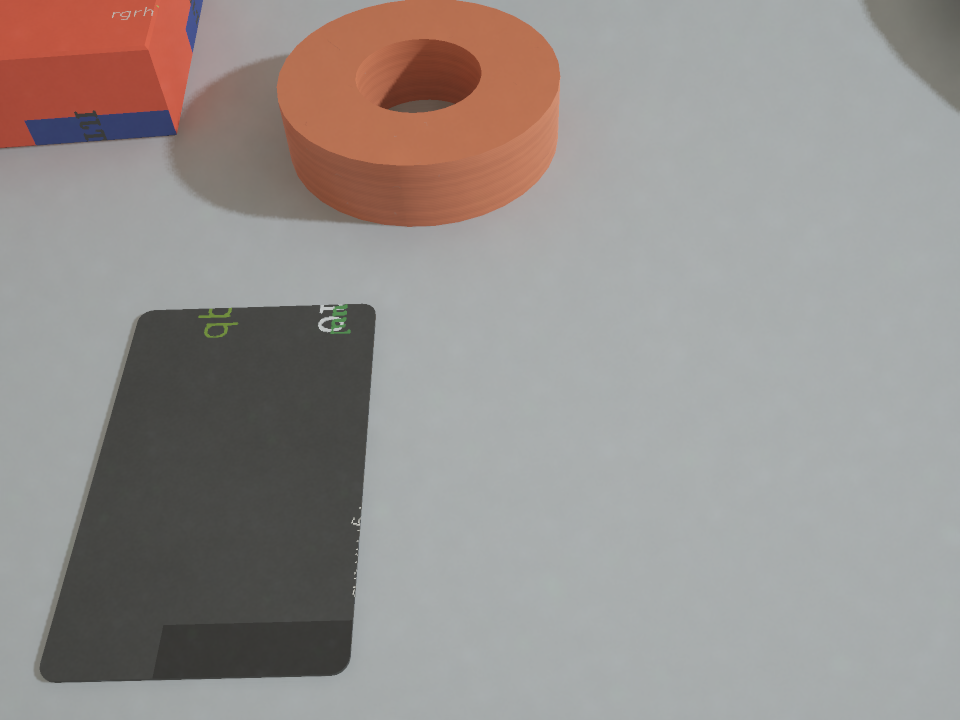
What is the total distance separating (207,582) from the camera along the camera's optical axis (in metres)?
0.17

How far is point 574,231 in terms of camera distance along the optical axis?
0.23 meters

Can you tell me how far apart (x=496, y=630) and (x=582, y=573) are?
0.75 inches

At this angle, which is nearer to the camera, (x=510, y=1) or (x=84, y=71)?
(x=84, y=71)

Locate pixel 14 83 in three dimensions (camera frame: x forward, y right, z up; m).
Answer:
(0.244, -0.119, 0.070)

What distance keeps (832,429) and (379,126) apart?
12.4cm

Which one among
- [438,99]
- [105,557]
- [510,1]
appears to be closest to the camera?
[105,557]

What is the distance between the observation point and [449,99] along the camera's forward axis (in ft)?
0.87

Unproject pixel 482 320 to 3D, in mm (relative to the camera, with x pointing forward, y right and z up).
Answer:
(215, 1, 9)

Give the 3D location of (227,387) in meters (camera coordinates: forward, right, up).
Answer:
(0.204, -0.054, -0.006)

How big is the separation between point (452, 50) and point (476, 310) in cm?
8.0

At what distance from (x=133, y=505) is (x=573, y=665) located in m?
0.09

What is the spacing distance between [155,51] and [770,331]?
0.17 meters

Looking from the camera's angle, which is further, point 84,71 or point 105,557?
point 84,71

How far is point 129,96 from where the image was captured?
250 mm

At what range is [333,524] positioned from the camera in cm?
18.2

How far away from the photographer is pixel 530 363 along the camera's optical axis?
8.14 inches

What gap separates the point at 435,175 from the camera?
22.3 centimetres

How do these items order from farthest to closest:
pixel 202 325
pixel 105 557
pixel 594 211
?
1. pixel 594 211
2. pixel 202 325
3. pixel 105 557

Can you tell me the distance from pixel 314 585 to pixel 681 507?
7.0 centimetres

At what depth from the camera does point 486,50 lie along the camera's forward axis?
0.25 metres

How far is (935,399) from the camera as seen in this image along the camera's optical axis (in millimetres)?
197
